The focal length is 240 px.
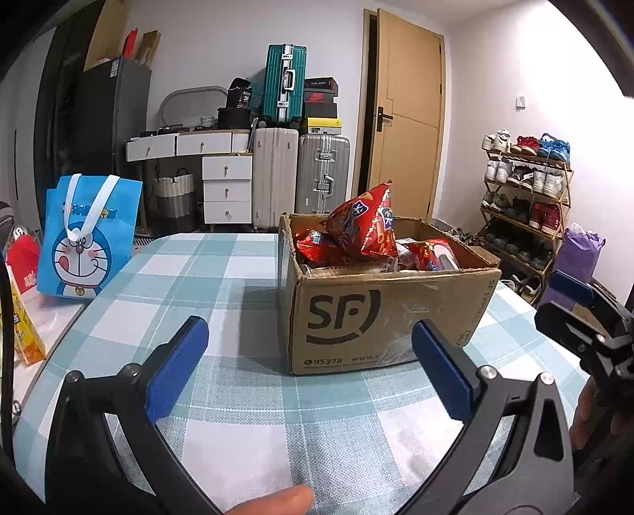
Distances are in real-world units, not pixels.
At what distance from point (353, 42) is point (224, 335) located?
261.0cm

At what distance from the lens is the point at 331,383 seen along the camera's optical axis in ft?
0.655

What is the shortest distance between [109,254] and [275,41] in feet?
7.463

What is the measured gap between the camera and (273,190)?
1.702 metres

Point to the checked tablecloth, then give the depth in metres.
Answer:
[246,416], 0.159 metres

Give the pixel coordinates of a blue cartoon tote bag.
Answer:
(89, 238)

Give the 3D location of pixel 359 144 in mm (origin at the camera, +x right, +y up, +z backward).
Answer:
(484, 1008, -2180)

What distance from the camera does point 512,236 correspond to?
132.7 centimetres

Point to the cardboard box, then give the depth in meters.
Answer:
(380, 317), 0.180 meters

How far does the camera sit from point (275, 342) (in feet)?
0.805

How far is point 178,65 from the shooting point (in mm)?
1527

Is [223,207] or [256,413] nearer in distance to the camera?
[256,413]

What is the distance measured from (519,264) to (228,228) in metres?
2.125

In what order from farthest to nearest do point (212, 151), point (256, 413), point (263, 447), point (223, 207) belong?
point (223, 207), point (212, 151), point (256, 413), point (263, 447)

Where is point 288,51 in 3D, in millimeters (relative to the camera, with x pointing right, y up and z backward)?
(-154, 1430, -1339)

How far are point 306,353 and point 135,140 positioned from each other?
1914 mm

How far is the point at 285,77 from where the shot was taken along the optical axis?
55.90 inches

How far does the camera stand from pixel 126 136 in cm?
141.0

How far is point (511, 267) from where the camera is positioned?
1.270 m

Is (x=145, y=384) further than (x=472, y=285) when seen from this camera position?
No
